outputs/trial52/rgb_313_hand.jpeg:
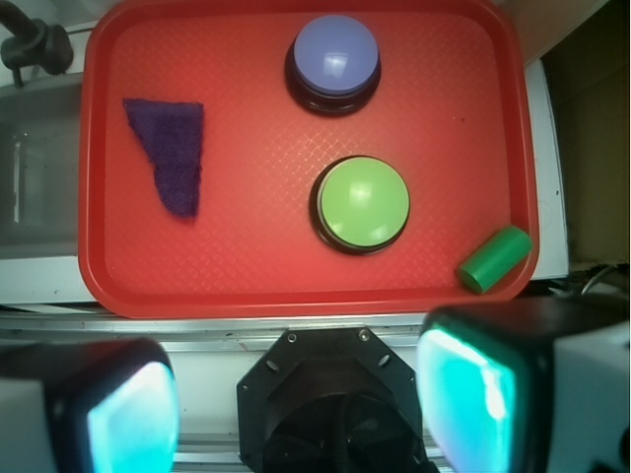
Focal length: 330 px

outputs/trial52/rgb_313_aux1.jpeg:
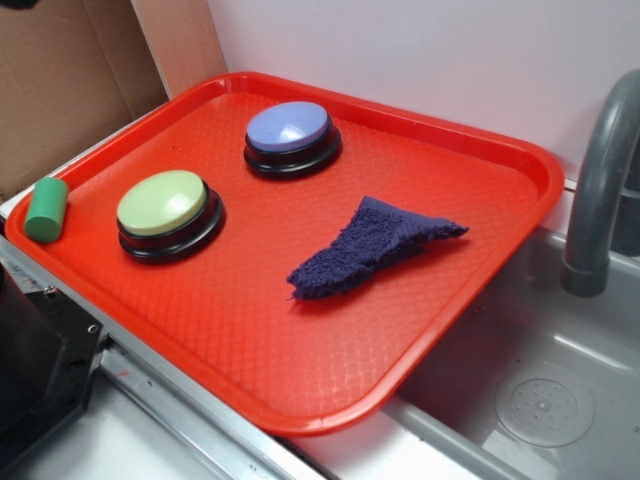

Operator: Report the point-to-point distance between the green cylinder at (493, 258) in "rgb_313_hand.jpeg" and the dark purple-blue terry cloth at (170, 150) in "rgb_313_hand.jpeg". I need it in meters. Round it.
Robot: 0.30 meters
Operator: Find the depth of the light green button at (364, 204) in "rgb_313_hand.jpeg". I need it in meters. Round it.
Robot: 0.26 meters
